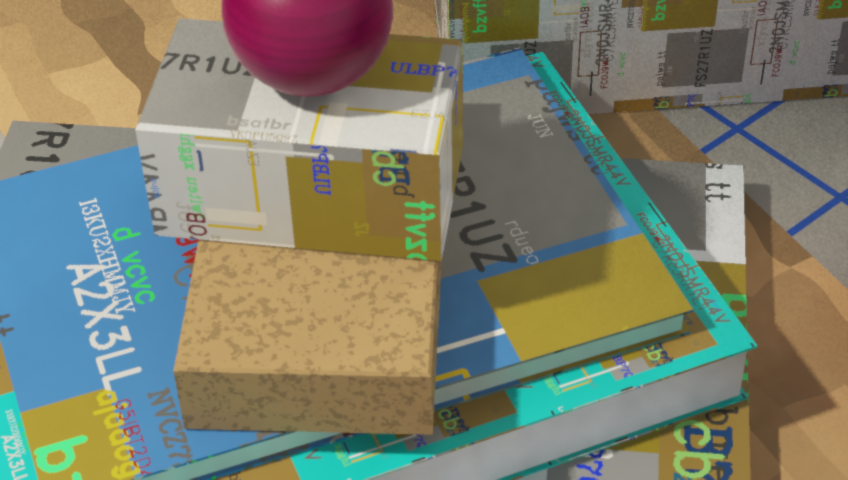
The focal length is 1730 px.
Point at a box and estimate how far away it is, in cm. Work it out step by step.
Location: (304, 150)
Edge pixels: (138, 122), (461, 151)
Size in pixels = sqrt((461 - 138)^2 + (151 - 122)^2) = 324 px
True size ≈ 8.8 cm
Distance from the camera = focal length * true size / size in pixels = 1730 * 8.8 / 324 = 47.0 cm
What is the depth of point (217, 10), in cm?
64.9
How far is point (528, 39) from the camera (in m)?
0.58
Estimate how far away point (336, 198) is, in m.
0.44
